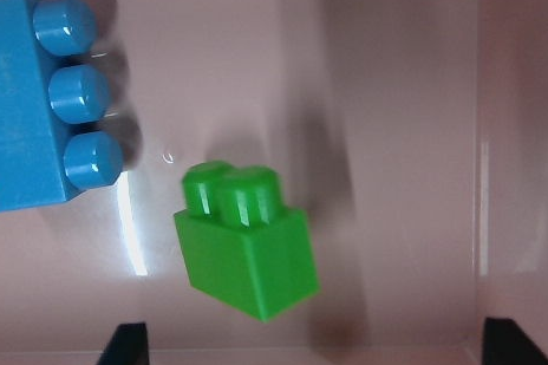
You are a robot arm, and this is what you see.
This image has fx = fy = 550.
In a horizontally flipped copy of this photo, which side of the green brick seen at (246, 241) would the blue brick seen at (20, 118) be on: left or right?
right
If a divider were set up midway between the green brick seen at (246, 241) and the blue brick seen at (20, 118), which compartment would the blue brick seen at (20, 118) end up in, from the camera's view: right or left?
left
